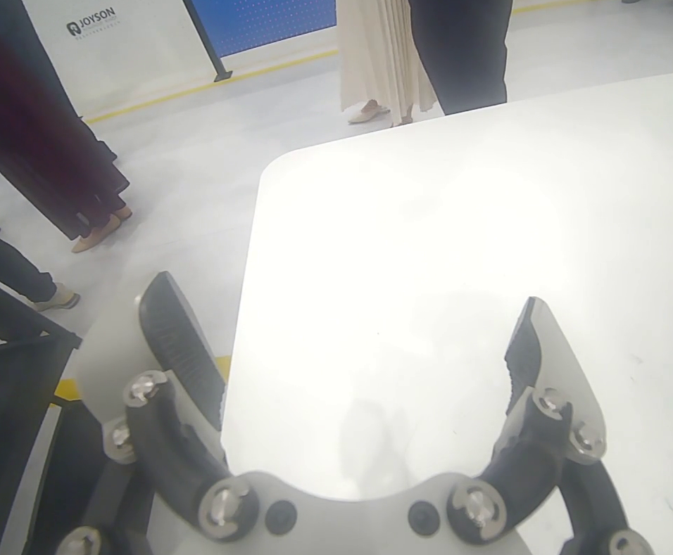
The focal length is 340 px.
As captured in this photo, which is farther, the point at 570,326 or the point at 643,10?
the point at 643,10

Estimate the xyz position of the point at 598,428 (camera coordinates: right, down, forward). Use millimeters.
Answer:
(66, 38, 78)

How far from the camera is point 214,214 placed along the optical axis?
1.55 metres

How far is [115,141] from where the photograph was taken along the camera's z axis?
2405mm

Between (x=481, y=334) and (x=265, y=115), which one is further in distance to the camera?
(x=265, y=115)

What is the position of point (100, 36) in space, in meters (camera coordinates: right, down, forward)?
(-1.767, -1.795, 2.490)

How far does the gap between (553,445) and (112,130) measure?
3.24 metres

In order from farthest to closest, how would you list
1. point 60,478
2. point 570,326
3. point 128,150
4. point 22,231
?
point 128,150 > point 22,231 > point 60,478 > point 570,326

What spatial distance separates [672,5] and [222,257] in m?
3.30

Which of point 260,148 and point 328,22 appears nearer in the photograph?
point 260,148

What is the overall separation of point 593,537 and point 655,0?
3557mm

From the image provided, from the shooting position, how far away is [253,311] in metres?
0.33

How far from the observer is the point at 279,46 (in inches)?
100.43

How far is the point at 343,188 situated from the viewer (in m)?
0.40

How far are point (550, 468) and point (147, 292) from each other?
0.11m

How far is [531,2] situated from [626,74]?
1.34 m

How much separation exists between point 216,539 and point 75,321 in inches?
64.16

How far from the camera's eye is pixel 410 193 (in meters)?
0.37

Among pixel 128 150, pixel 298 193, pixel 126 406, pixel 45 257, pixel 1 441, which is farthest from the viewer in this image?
pixel 128 150

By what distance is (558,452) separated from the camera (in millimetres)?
67

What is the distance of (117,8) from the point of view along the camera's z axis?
235.1 cm

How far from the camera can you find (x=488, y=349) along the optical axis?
245 millimetres

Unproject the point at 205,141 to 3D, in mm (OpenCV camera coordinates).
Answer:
(-779, -810, 2045)
